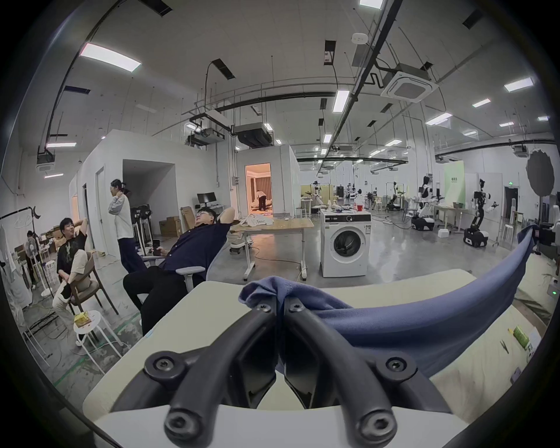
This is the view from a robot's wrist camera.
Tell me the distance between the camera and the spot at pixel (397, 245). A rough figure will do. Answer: around 3.0 m
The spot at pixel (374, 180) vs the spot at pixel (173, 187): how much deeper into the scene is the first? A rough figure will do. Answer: around 2.4 m
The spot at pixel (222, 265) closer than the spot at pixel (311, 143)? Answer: yep
